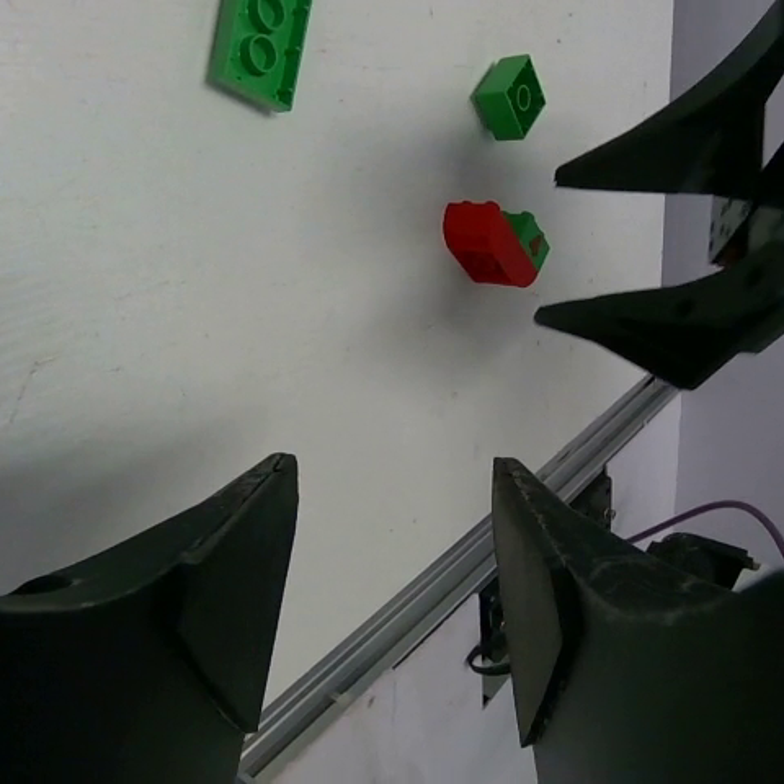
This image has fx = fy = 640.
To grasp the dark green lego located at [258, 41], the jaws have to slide left.
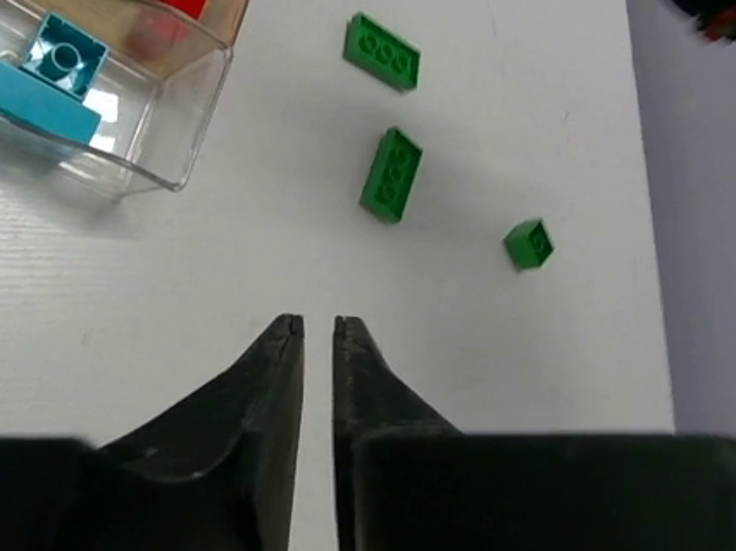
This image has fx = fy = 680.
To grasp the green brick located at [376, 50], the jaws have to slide right.
